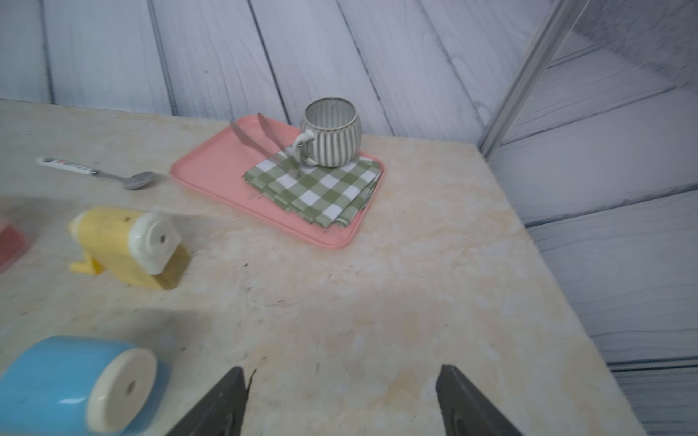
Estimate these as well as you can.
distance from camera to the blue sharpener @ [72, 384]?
15.9 centimetres
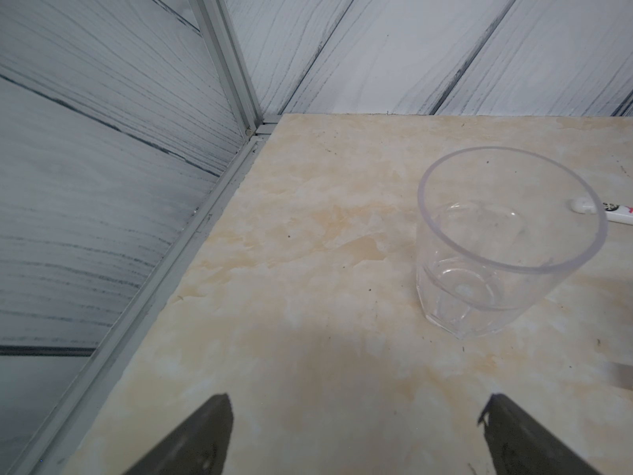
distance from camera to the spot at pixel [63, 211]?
26.9 centimetres
